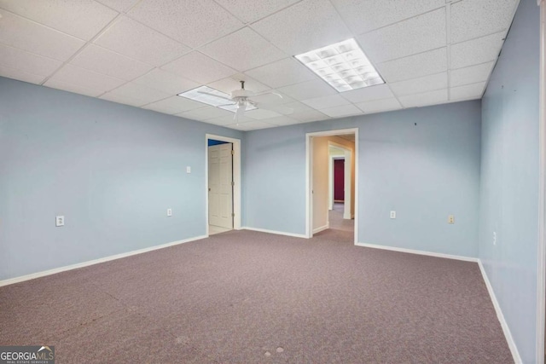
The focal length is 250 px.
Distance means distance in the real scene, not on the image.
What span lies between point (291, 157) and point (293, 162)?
0.12m

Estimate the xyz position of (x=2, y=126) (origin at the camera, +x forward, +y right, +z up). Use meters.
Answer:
(2.79, -3.05, 0.63)

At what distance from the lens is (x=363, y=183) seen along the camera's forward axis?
14.9ft

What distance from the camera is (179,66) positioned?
2539 mm

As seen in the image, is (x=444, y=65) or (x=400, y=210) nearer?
(x=444, y=65)

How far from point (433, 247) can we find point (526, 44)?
322cm

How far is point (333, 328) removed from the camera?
2.02 meters

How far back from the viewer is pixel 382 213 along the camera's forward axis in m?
4.35

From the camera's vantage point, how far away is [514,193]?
1.79 meters

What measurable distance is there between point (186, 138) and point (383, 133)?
362cm

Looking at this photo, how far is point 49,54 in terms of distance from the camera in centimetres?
229

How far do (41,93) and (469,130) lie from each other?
5.79 meters

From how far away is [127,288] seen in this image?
9.00 ft

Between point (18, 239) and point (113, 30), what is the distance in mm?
2729

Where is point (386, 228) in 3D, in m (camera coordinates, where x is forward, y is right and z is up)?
(4.31, 1.99, -0.82)

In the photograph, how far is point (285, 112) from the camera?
431 centimetres

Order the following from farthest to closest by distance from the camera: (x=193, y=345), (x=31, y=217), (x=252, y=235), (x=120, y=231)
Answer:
(x=252, y=235) → (x=120, y=231) → (x=31, y=217) → (x=193, y=345)

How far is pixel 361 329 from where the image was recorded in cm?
201

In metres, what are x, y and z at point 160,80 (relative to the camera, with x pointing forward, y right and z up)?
(2.89, -1.31, 1.19)

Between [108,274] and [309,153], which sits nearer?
[108,274]

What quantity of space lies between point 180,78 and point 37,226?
2530 mm

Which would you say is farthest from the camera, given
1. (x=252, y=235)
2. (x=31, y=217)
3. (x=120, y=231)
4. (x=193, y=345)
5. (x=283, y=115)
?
(x=252, y=235)

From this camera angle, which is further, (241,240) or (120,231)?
(241,240)
